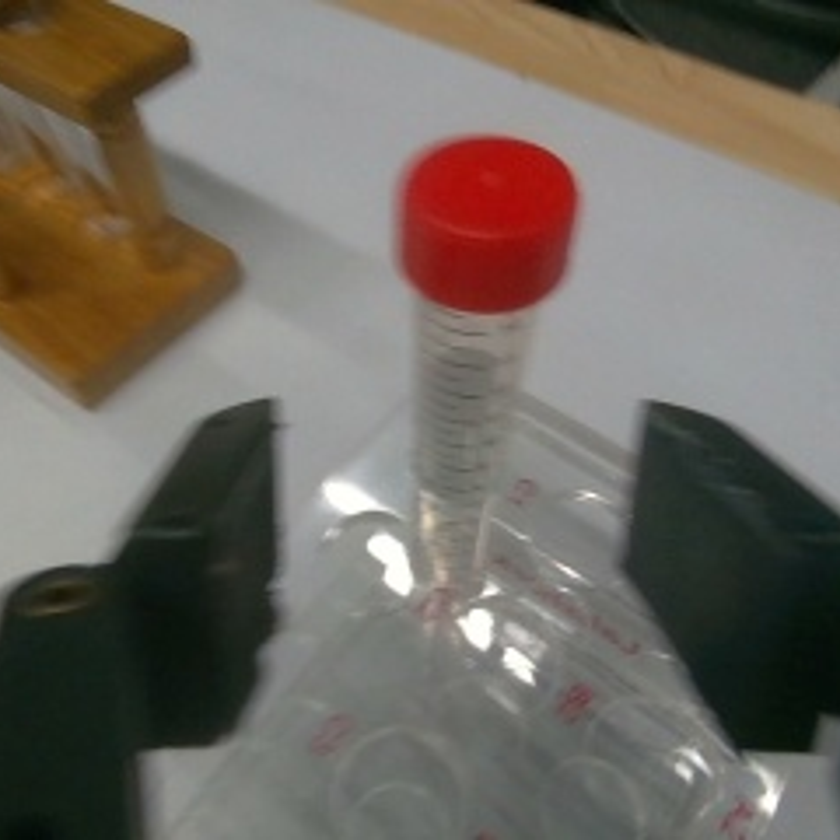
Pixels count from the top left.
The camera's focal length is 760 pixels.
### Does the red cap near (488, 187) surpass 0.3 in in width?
yes

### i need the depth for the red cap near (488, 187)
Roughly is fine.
0.08 m

